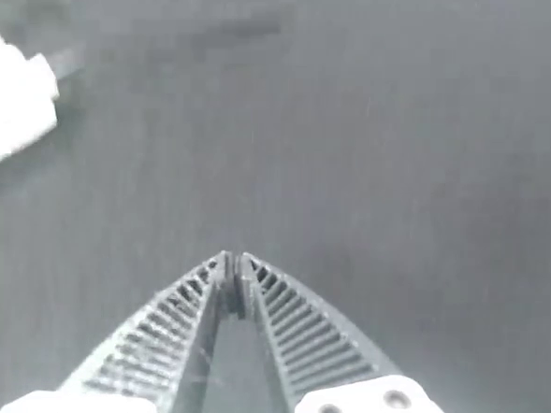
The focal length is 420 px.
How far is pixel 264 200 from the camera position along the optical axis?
0.187 meters

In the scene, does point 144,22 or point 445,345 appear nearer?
point 445,345

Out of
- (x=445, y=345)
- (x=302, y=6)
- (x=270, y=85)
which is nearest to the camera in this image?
(x=445, y=345)

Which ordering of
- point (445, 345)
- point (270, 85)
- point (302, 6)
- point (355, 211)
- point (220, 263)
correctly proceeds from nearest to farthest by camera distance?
point (220, 263) < point (445, 345) < point (355, 211) < point (270, 85) < point (302, 6)

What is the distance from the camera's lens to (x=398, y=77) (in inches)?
8.62

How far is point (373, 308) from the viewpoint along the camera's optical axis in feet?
0.557

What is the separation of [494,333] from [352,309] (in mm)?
55

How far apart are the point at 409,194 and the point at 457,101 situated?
0.197ft

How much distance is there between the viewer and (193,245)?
17.8 centimetres

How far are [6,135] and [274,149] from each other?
12.2 cm

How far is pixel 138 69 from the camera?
21.4cm

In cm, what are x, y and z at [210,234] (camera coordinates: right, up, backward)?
(-2.8, -1.2, -18.0)

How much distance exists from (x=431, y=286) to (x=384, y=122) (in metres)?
0.080

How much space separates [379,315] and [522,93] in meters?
0.137

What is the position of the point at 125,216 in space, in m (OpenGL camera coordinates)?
(-0.065, -0.004, -0.181)

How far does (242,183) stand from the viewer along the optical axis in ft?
0.624

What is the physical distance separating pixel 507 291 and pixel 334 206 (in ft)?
0.252

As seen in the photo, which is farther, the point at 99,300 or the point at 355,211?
the point at 355,211

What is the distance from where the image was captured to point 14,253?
0.173 metres

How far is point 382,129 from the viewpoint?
0.206m

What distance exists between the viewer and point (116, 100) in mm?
206

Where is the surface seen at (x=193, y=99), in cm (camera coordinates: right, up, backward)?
(-4.1, 5.3, -20.8)
